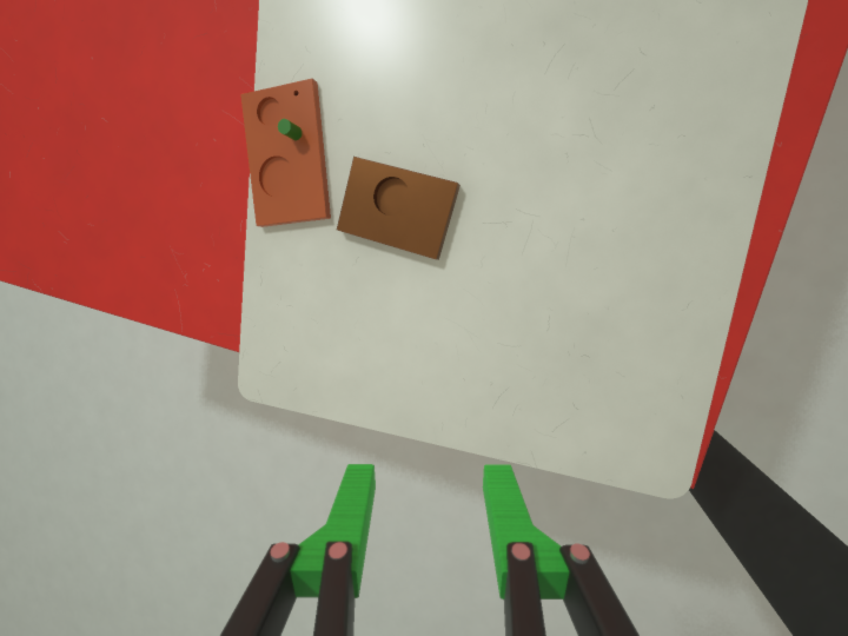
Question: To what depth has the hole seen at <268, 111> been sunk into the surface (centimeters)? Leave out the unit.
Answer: 0.5

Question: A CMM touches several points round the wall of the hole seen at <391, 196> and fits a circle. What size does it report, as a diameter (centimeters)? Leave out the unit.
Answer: 3.1

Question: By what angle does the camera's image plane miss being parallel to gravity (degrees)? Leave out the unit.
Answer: 74

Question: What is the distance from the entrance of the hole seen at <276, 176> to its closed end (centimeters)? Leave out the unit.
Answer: 0.4

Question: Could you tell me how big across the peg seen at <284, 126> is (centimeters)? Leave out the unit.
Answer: 1.2

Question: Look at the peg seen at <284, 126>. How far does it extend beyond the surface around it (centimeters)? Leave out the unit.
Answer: 1.8

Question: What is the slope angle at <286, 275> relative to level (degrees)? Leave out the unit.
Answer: 0

